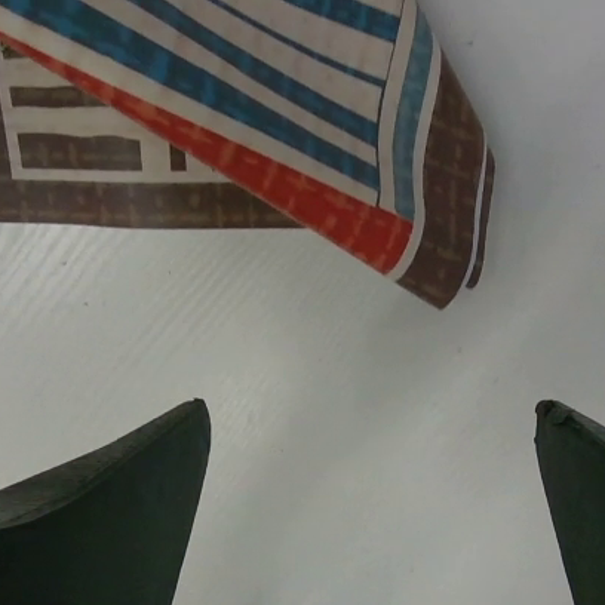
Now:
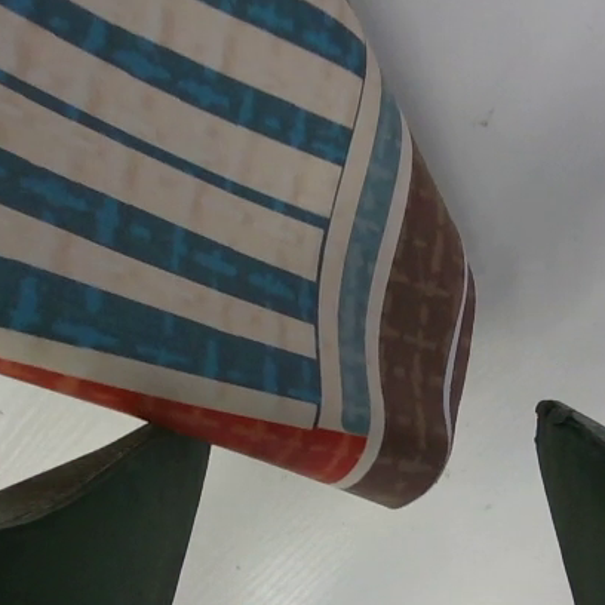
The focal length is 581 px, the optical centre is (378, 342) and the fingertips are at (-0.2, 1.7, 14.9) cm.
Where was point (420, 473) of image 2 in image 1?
[454, 262]
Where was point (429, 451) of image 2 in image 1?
[458, 246]
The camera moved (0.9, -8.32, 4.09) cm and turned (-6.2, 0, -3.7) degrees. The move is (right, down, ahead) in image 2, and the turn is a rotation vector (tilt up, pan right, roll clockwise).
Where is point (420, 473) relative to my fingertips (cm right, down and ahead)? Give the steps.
Same point in image 1: (454, 262)
Lens distortion: small
With the camera's turn undone = (454, 262) rotated by (6.2, 0, 3.7) degrees = (463, 202)
Shift in y = 202 - 473 = -271 px
Pixels from centre = 202 - 342 = -140 px
Depth = (focal length * move down - pixels from centre * move ahead) / shift = (581 * (-8.32) - (-140) * 4.09) / (-271) = (-4833.92 - (-572.6)) / (-271) = -4261.32 / (-271) = 15.7 cm
Right of the camera = (x - centre x) * depth / focal length = (420 - 378) * 15.7 / 581 = 1.1 cm
Down from the camera = (y - centre y) * depth / focal length = (473 - 342) * 15.7 / 581 = 3.5 cm
Offset = (right, down, depth) - fingertips = (1.1, 3.5, 15.7) - (-0.2, 1.7, 14.9) = (1.3, 1.8, 0.8) cm
Between the fingers? maybe
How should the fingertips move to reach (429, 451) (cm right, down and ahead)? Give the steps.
Same point in image 1: (458, 246)
Lens distortion: small
With the camera's turn undone = (458, 246) rotated by (6.2, 0, 3.7) degrees = (468, 186)
Shift in y = 186 - 451 = -265 px
Pixels from centre = 186 - 342 = -156 px
Depth = (focal length * move down - pixels from centre * move ahead) / shift = (581 * (-8.32) - (-156) * 4.09) / (-265) = (-4833.92 - (-638.04)) / (-265) = -4195.88 / (-265) = 15.8 cm
Right of the camera = (x - centre x) * depth / focal length = (429 - 378) * 15.8 / 581 = 1.4 cm
Down from the camera = (y - centre y) * depth / focal length = (451 - 342) * 15.8 / 581 = 3.0 cm
Offset = (right, down, depth) - fingertips = (1.4, 3.0, 15.8) - (-0.2, 1.7, 14.9) = (1.6, 1.3, 0.9) cm
Between the fingers? maybe
